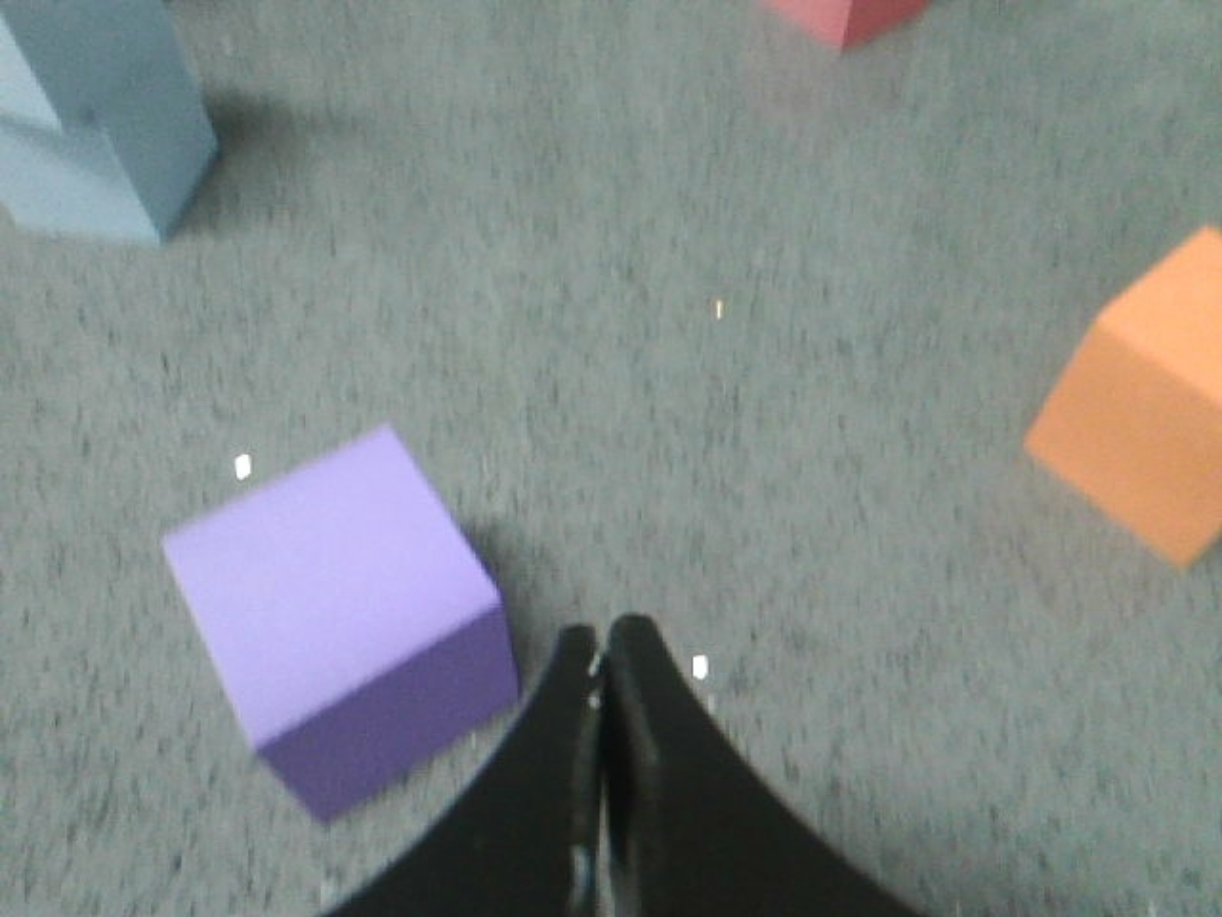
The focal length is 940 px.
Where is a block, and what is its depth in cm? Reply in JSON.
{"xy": [346, 606], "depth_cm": 21.8}
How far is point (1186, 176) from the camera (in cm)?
40.1
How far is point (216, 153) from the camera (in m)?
0.403
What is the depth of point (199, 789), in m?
0.251
